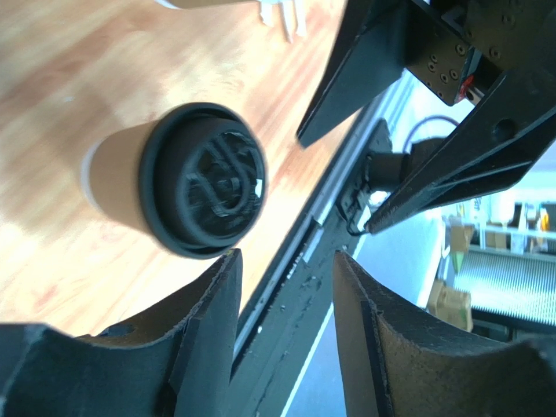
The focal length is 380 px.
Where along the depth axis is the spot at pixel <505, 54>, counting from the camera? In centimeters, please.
Approximately 14.9 cm

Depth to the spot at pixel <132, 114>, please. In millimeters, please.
Approximately 277 mm

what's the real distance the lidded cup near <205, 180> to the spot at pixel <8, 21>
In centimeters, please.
Approximately 14.3 cm

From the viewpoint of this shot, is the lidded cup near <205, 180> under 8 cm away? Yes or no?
No

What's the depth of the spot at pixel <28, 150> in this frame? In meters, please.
Approximately 0.225 m

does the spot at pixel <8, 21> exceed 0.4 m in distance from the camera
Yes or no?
No

